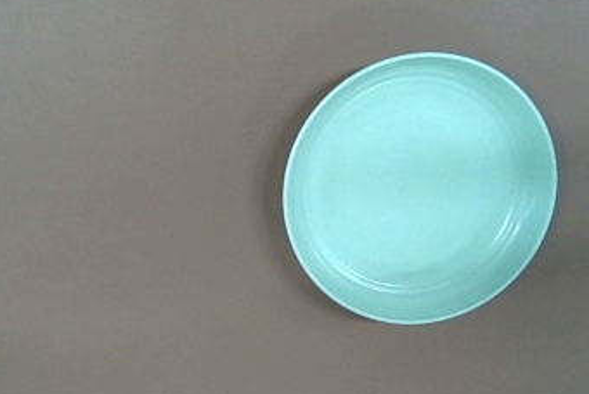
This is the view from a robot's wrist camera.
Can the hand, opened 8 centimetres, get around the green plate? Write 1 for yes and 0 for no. 0
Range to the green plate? The green plate sits about 50.0 centimetres away.
